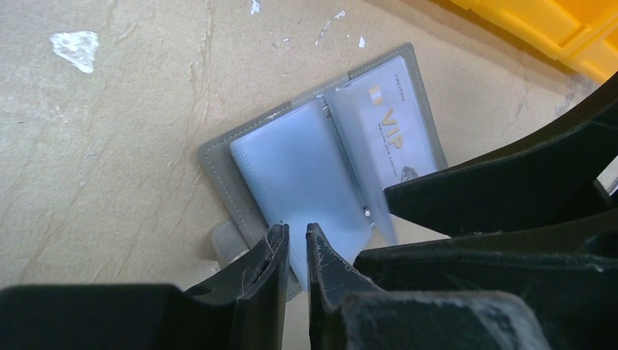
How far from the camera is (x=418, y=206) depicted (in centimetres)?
16.2

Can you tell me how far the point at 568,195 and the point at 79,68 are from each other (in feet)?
0.713

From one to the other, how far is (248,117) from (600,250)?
0.492 feet

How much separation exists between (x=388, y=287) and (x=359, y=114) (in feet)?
0.348

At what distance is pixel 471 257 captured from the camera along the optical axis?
98 mm

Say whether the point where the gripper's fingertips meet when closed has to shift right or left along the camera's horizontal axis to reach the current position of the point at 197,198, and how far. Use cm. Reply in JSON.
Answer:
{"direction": "left", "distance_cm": 5.2}

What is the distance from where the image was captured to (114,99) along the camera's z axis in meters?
0.139

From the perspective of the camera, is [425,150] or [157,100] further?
[425,150]

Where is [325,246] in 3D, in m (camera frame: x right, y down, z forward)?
(0.004, 0.024, 0.110)

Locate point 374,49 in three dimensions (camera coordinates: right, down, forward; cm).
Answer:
(4.0, -8.4, 20.5)

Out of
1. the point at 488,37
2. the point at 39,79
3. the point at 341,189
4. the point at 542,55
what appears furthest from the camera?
the point at 542,55

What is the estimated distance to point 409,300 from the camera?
3.2 centimetres

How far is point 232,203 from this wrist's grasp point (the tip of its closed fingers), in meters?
0.043

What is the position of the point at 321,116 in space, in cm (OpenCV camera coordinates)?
(0.5, -3.5, 17.8)

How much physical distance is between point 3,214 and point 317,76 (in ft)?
0.526

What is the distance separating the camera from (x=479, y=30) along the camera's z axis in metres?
0.253

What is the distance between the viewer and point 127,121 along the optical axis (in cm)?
14.3

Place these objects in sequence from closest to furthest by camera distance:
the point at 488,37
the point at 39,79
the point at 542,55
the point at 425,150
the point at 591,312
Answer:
the point at 591,312 → the point at 39,79 → the point at 425,150 → the point at 488,37 → the point at 542,55

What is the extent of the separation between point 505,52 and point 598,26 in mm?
60

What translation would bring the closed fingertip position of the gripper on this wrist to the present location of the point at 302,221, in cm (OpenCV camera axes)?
(0.1, 0.0, 3.2)

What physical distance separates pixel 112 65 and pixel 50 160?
48 mm

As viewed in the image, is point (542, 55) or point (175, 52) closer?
point (175, 52)

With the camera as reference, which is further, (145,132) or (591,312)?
(145,132)

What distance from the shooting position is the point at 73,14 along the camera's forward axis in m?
0.130

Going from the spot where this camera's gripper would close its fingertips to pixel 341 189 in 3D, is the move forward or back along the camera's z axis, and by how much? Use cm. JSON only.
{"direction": "forward", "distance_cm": 4.2}

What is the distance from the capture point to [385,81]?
20.0 cm

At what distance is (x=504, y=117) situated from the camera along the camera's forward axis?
0.280m
